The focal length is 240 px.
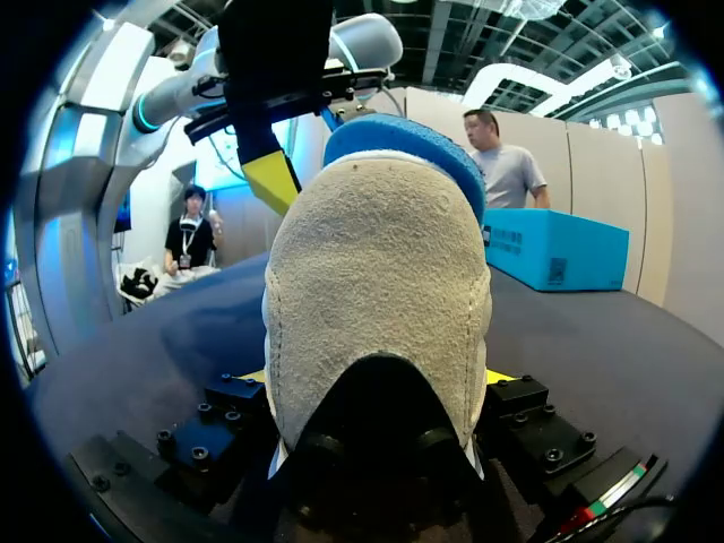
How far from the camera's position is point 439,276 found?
64 mm

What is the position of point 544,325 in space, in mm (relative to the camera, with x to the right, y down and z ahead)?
(194, 54, 224)

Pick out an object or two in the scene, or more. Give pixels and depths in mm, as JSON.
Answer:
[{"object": "shoe", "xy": [379, 284], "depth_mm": 62}]

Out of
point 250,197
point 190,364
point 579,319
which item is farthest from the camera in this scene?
point 250,197

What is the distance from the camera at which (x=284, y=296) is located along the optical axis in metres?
0.067

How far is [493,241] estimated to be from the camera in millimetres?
529

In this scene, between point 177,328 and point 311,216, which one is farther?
point 177,328

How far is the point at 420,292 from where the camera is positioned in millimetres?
63

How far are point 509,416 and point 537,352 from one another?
0.153 m

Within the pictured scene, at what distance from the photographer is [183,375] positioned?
129mm

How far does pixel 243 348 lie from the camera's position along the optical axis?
0.179 m

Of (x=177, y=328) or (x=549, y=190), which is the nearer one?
(x=177, y=328)

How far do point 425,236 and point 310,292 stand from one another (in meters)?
0.035

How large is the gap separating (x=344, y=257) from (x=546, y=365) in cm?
19.3

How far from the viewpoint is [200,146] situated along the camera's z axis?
5.477 ft

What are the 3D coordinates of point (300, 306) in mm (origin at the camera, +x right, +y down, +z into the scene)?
(-22, 8, 64)

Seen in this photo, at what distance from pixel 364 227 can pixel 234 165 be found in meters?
2.262

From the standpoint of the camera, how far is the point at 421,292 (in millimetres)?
63
